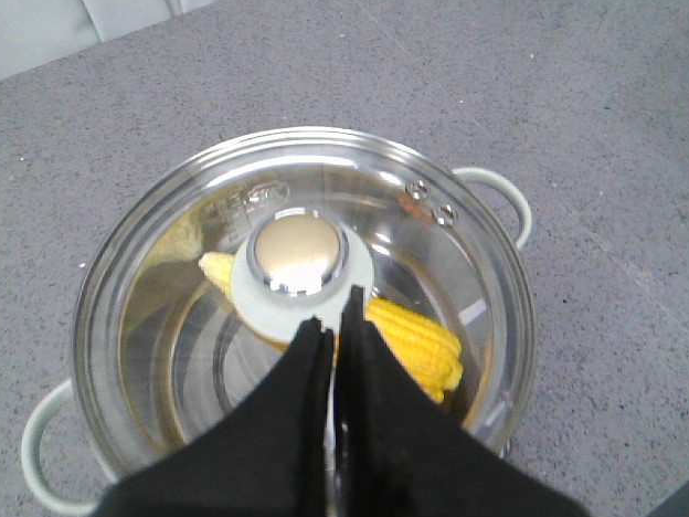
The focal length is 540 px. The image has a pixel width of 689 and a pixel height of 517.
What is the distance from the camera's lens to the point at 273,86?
1.861 ft

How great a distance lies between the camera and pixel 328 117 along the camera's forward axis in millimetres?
544

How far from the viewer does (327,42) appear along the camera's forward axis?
1.973ft

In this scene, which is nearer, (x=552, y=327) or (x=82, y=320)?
(x=82, y=320)

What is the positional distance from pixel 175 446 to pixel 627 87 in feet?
1.785

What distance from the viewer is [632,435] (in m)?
0.387

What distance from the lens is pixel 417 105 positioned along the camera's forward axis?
1.809 feet

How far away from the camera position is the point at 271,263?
23.6 centimetres

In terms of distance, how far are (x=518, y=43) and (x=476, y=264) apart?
0.396 m

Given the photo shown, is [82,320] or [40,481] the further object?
[82,320]

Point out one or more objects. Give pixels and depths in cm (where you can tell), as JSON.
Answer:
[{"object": "glass lid", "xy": [431, 214]}, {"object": "corn", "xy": [414, 341], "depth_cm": 30.3}]

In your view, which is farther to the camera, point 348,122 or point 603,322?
point 348,122

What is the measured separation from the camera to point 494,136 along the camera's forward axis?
0.529m

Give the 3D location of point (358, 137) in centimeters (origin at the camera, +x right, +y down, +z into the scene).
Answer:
(0.9, -7.7, 34.4)

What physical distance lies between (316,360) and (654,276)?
0.437m

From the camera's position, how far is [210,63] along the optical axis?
23.04 inches

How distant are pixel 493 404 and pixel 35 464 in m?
0.220

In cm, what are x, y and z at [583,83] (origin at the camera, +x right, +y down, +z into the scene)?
(25.0, -18.3, 56.4)
